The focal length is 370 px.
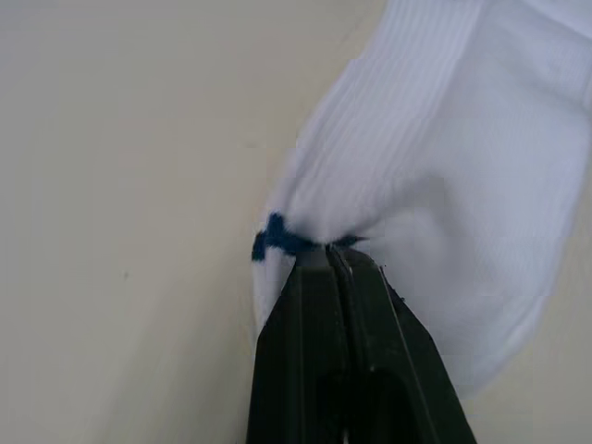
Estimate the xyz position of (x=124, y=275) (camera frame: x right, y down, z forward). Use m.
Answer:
(-0.056, 0.018, 0.119)

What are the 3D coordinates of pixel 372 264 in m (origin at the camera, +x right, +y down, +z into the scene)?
(0.016, 0.009, 0.074)

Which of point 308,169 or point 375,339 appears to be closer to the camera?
point 375,339

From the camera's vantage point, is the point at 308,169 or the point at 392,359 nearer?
the point at 392,359

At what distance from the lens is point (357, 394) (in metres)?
0.06

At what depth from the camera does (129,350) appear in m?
0.11

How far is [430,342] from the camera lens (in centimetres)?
6.1

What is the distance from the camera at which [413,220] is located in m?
0.09

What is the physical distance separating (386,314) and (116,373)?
0.277ft

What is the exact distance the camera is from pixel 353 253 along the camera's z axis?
0.08m

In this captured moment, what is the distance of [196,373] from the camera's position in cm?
10.1

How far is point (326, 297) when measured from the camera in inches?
2.62

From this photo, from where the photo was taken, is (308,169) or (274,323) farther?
(308,169)

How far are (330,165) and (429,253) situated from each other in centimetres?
3.4

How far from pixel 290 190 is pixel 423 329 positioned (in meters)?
0.05

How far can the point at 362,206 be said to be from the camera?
93 millimetres

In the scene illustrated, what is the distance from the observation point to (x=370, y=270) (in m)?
0.07

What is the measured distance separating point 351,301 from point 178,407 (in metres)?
0.07

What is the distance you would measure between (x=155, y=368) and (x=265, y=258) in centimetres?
4.6

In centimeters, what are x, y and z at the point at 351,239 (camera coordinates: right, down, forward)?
(1.4, 0.5, 9.2)

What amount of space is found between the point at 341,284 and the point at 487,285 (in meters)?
0.04
